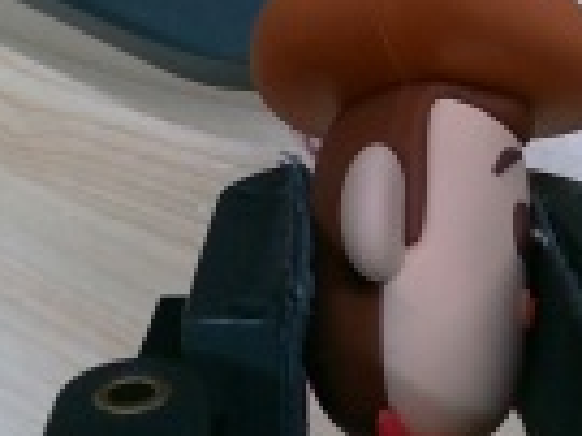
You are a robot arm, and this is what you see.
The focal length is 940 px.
Q1. Is the spot at column 204, row 382 nearer the camera than the spot at column 28, row 239 is? (Y/N)
A1. Y

Q2. Is the spot at column 165, row 239 nearer the camera than the spot at column 441, row 170 is? (Y/N)
A2. N

Q3. How far into the scene is the spot at column 446, row 351, counting from the camera?
A3. 86 mm

Q4. The spot at column 204, row 356 is how far from the camera?
A4. 77 mm

Q5. I'd like the distance from the camera to the spot at column 549, row 239.
A5. 90 mm

